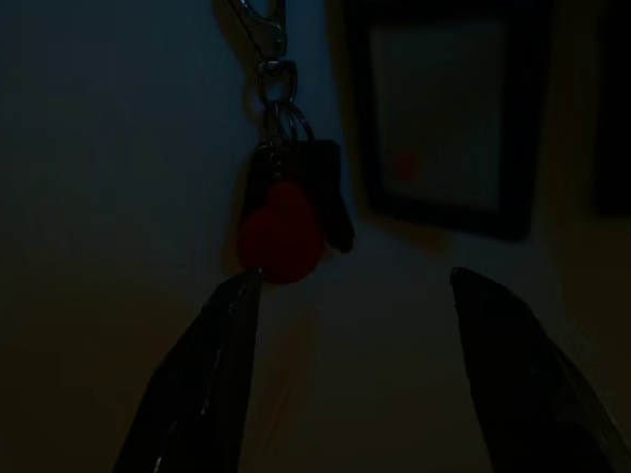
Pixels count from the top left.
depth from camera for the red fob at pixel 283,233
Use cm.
About 14.8 cm.
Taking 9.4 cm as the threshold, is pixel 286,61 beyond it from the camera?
Yes.
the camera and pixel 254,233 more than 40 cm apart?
No.
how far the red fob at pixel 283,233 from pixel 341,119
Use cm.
~4.3 cm
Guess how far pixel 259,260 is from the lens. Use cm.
The camera is 15.4 cm from pixel 259,260.
